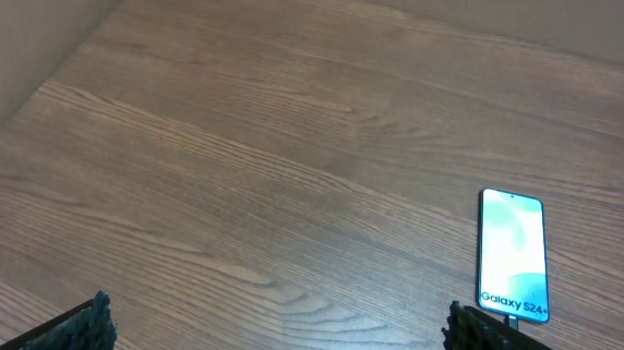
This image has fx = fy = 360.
Prompt: Is the phone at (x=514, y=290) leftwards compared to the claw?
Response: no

Prompt: Camera distance of the phone, in cm?
Response: 40.0 cm

